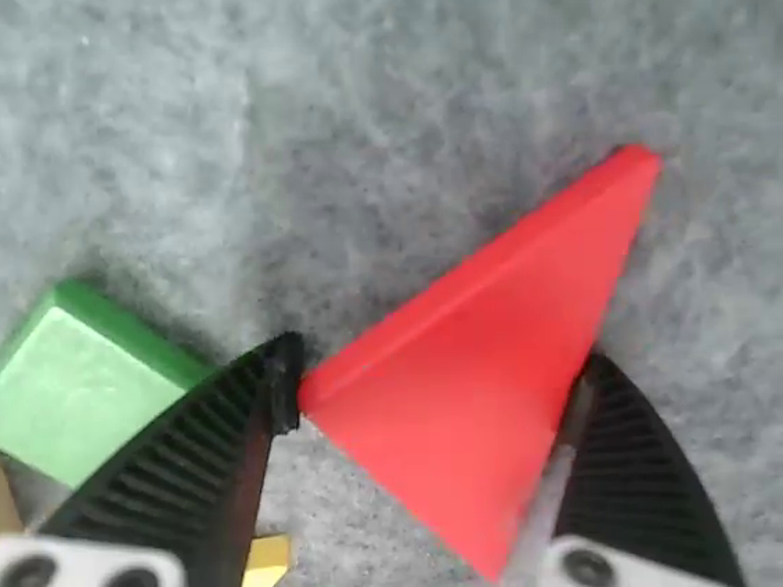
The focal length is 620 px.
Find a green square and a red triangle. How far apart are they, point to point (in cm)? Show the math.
Green square: at (69, 393), depth ≈ 11.1 cm
Red triangle: at (494, 338), depth ≈ 10.4 cm
Difference across the image ≈ 7.4 cm
Depth difference = 11.1 - 10.4 = 0.7 cm
Straight-line distance = sqrt(difference across the image^2 + depth difference^2) = sqrt(7.4^2 + 0.7^2) = 7.4 cm
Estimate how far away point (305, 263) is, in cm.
10.9
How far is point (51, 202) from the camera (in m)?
0.10
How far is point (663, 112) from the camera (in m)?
0.10
